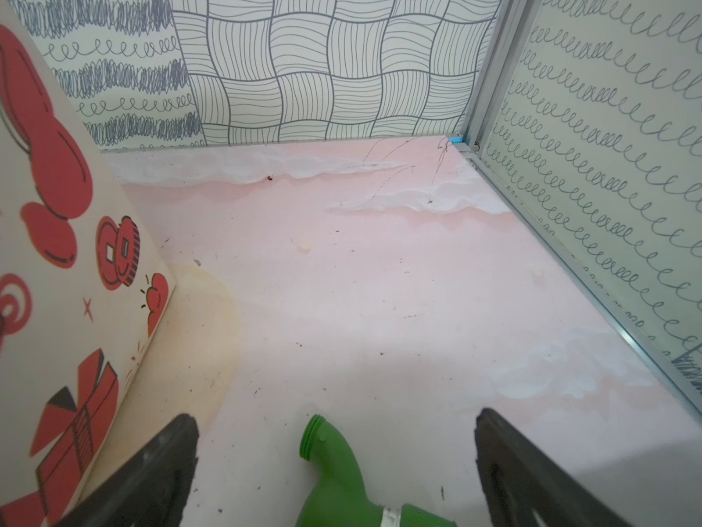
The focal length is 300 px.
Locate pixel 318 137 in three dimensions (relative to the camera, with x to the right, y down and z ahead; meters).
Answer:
(-0.048, -0.171, 0.423)

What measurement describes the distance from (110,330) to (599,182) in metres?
0.418

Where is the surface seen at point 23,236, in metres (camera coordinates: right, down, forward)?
(-0.112, -0.008, 0.093)

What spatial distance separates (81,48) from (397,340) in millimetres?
426

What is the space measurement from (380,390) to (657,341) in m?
0.268

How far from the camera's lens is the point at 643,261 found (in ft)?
0.925

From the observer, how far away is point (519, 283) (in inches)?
9.91

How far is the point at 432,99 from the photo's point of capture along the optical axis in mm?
426

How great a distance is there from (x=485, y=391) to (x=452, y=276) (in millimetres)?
88

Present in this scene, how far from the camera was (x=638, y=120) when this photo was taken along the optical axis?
0.890 feet

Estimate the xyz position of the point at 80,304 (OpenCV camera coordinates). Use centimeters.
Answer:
(-11.4, 1.6, 11.6)

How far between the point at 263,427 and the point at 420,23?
427mm

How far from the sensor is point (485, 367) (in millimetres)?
200

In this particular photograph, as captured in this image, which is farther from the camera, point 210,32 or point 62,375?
point 210,32

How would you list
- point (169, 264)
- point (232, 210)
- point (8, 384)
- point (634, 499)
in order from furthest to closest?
point (232, 210), point (169, 264), point (634, 499), point (8, 384)

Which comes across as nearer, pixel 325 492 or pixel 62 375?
pixel 62 375

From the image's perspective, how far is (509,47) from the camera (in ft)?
1.236

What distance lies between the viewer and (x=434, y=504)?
15.0 centimetres

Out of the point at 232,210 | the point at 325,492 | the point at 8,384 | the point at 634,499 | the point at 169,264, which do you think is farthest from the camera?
the point at 232,210

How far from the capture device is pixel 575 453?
6.79 inches

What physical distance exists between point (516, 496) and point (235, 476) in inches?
5.12

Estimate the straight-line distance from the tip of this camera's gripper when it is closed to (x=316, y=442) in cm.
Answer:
6.3

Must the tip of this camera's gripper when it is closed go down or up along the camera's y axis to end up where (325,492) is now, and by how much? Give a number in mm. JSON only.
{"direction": "down", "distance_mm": 46}

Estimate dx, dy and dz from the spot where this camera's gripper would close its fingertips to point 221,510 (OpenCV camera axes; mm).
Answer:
(-57, 62, 43)

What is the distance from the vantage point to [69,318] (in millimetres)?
110

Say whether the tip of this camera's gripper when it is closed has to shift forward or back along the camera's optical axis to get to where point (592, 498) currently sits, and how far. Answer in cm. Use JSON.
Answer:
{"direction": "back", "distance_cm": 3.1}
